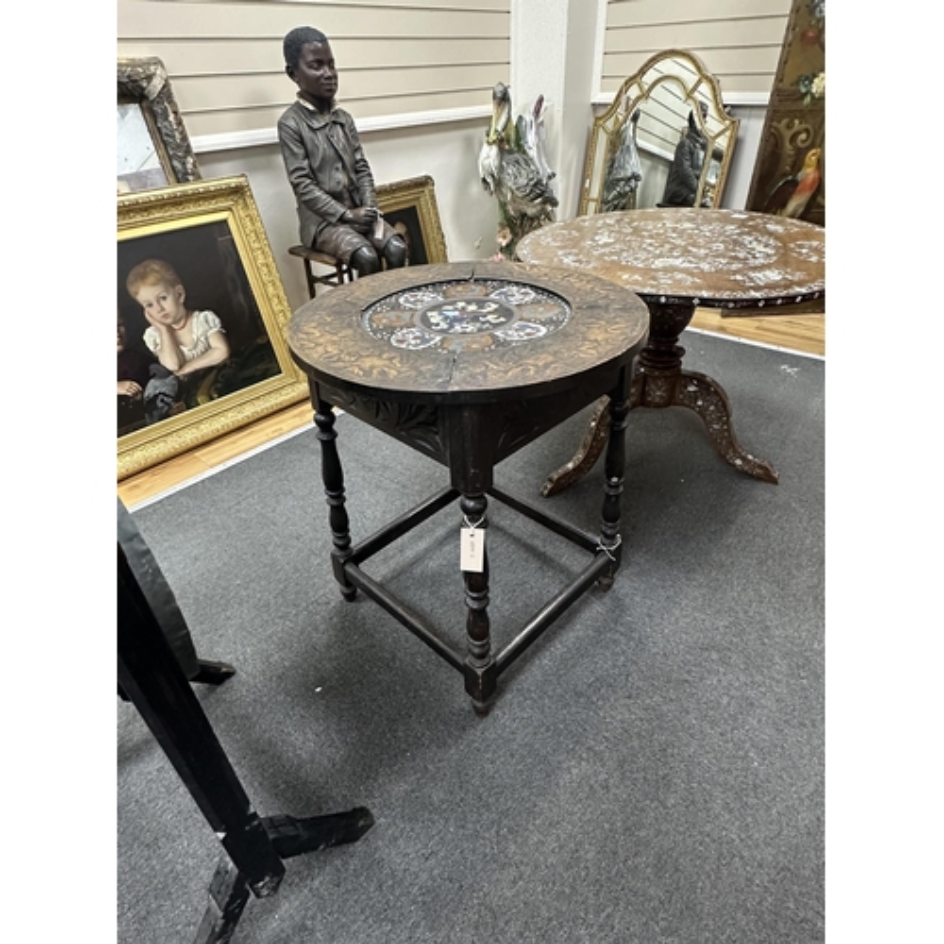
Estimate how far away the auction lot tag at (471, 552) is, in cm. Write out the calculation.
Opposite edges: (472, 527), (471, 573)
Real size ~ 8.2 cm
Apparent size = sqrt((472 - 471)**2 + (573 - 527)**2) = 46 px
Focal length ~ 590 px
Distance = focal length * real size / apparent size = 590 * 8.2 / 46 = 105.2 cm
